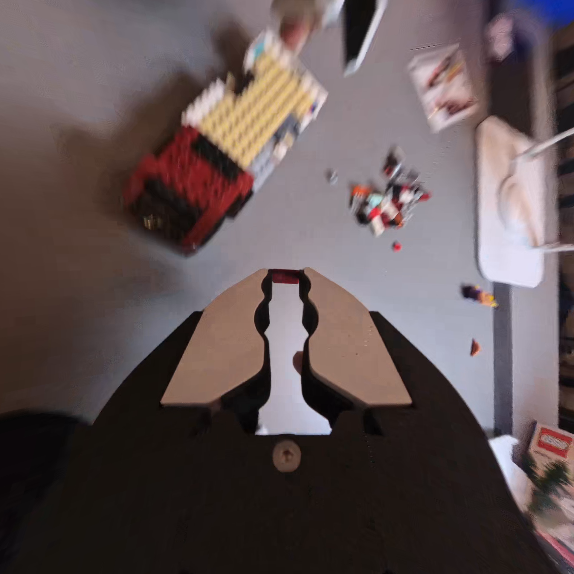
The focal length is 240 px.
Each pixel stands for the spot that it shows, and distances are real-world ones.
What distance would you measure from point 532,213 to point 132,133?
51.0 centimetres

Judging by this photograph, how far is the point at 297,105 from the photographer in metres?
0.191

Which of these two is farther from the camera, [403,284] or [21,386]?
[403,284]

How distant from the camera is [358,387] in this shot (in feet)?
0.220

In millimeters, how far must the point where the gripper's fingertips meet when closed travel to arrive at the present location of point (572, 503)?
479

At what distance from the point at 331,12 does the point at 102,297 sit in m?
0.196

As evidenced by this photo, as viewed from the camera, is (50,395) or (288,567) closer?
(288,567)

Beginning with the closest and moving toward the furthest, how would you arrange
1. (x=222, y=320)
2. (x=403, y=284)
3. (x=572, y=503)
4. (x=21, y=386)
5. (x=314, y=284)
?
(x=222, y=320) → (x=314, y=284) → (x=21, y=386) → (x=403, y=284) → (x=572, y=503)

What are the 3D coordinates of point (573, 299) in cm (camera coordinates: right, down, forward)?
(194.0, 8.4, 162.9)

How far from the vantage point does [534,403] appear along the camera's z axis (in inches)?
14.60

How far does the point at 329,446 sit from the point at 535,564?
1.42 inches

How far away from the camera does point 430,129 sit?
0.286m

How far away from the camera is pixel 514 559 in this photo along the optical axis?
0.127ft

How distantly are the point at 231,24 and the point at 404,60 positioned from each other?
202 millimetres

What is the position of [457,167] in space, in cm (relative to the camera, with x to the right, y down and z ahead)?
(21.6, -15.1, 30.5)

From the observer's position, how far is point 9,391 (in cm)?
13.2

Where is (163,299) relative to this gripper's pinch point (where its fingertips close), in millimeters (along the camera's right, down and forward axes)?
(-84, 17, 20)

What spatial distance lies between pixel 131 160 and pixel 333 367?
0.181 metres

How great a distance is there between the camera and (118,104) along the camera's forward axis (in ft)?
0.517

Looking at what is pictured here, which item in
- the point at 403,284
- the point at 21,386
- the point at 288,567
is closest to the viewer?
the point at 288,567

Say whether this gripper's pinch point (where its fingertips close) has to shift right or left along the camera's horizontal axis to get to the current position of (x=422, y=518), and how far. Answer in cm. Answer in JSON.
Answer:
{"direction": "right", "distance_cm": 2.4}

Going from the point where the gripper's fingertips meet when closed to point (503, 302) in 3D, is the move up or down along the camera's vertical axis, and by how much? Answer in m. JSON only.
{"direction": "down", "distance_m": 0.031}

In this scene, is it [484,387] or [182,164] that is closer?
[182,164]

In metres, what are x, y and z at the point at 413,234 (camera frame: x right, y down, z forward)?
(0.141, -0.058, 0.268)

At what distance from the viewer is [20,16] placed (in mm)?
139

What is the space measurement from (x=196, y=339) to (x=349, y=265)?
178mm

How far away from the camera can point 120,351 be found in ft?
0.503
